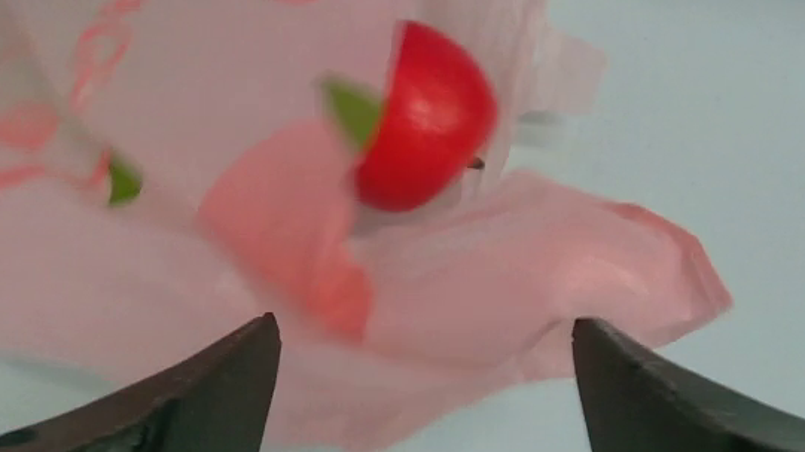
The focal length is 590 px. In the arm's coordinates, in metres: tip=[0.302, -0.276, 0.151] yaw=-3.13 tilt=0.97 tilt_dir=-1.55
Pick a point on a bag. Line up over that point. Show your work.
Bag: at (545, 289)
Spot straight below the gripper: (427, 313)
Gap right in the picture ≈ 0.055 m
Gap up in the picture ≈ 0.010 m
Picture right, in the arm's axes = (cos(yaw), sin(yaw)) = (cos(-3.13), sin(-3.13)) = (-1.000, -0.012)
Picture up, in the arm's axes = (-sin(yaw), cos(yaw)) = (0.012, -1.000)
Move = gap right · picture right + gap up · picture up = 0.055 · (-1.000, -0.012) + 0.010 · (0.012, -1.000) = (-0.055, -0.011) m
Goal = tip + move = (0.302, -0.276) + (-0.055, -0.011) = (0.247, -0.287) m
Length of the move = √((-0.055)² + (-0.011)²) = 0.056 m
Lined up to begin with (within 0.02 m)? 0.056 ≥ 0.02, so no
